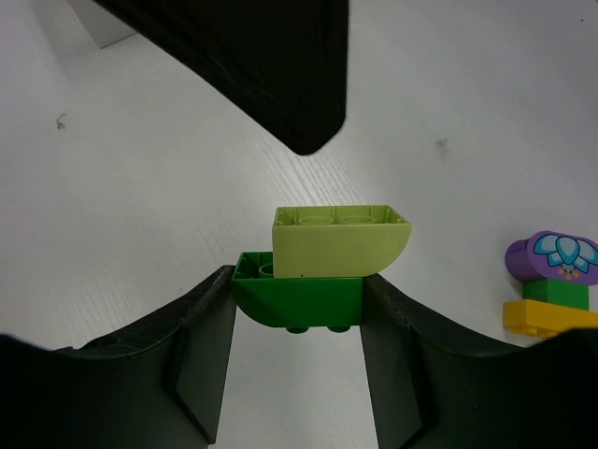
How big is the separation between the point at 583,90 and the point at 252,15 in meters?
0.43

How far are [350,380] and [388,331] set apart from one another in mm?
207

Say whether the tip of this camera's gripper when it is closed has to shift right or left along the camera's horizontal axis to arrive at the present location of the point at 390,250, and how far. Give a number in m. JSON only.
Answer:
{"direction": "right", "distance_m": 0.033}

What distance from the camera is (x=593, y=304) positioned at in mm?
302

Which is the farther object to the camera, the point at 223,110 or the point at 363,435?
the point at 223,110

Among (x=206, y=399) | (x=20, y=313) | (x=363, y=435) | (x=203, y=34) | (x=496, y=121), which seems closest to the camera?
(x=203, y=34)

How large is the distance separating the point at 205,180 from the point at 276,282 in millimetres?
219

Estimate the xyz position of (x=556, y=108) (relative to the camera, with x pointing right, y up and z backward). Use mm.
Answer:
(256, 112, -357)

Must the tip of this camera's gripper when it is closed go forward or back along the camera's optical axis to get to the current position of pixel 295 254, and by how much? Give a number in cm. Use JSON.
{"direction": "back", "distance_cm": 2.1}

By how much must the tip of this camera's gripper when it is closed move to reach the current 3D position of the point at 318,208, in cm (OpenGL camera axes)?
(0.9, 2.7, -0.2)

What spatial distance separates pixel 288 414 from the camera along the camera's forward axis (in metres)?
0.27

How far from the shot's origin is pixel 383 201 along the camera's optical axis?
0.33 metres

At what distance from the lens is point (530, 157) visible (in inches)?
13.41

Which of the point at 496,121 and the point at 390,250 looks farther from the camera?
the point at 496,121

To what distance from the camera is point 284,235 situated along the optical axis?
0.413 ft

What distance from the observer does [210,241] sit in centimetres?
31.1

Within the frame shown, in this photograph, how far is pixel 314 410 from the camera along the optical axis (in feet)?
0.90

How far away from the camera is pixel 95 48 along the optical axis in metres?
0.37

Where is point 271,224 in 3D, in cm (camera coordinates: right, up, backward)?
(-2.1, -0.1, -31.7)

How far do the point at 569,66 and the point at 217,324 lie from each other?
0.44 meters

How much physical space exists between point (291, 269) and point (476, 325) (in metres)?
0.23

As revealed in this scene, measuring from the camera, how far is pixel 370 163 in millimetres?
335

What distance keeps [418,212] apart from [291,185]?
113 mm

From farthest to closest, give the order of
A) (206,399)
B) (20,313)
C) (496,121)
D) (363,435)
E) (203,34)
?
(496,121) → (20,313) → (363,435) → (206,399) → (203,34)

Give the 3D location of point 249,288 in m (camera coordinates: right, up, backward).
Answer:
(-0.017, -0.023, -0.131)

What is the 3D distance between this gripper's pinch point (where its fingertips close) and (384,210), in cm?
4.4

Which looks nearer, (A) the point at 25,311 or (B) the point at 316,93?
(B) the point at 316,93
